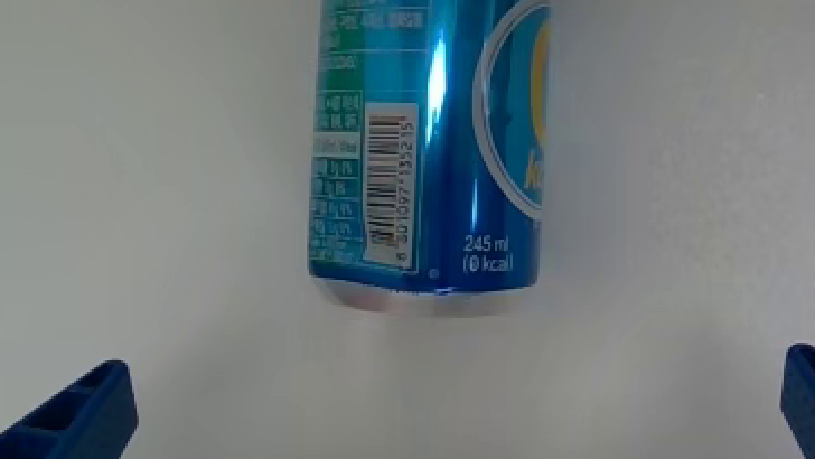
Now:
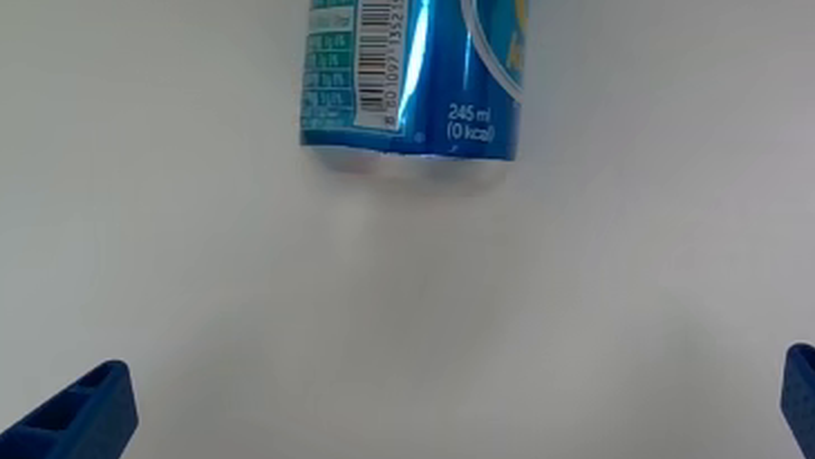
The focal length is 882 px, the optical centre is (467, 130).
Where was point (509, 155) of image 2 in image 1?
[529, 281]
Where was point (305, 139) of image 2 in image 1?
[313, 270]
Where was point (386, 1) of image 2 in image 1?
[394, 128]
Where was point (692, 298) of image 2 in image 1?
[729, 417]
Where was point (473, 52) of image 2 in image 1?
[488, 178]
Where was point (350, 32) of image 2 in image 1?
[357, 160]
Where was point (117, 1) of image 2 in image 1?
[116, 102]
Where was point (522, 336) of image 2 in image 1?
[549, 457]
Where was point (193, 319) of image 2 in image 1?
[203, 436]
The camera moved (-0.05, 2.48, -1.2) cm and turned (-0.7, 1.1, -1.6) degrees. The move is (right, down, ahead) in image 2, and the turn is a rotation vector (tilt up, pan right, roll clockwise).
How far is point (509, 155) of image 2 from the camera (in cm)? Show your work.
Match in image 1: (529, 281)
Lens distortion: small
With the camera's turn undone = (529, 281) rotated by (0.7, -1.1, 1.6) degrees = (508, 271)
Shift in y = 271 − 155 = 116 px
Pixels from centre = 271 − 130 = 141 px
Depth = (focal length × move down − pixels from centre × move ahead) / shift = (882 × 2.48 − 141 × (-1.2)) / 116 = (2187.36 − (-169.2)) / 116 = 2356.56 / 116 = 20.3 cm
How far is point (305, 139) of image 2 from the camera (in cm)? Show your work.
Match in image 1: (313, 270)
Lens distortion: small
With the camera's turn undone = (313, 270) rotated by (0.7, -1.1, 1.6) degrees = (292, 255)
Shift in y = 255 − 139 = 116 px
Pixels from centre = 255 − 130 = 125 px
Depth = (focal length × move down − pixels from centre × move ahead) / shift = (882 × 2.48 − 125 × (-1.2)) / 116 = (2187.36 − (-150)) / 116 = 2337.36 / 116 = 20.1 cm
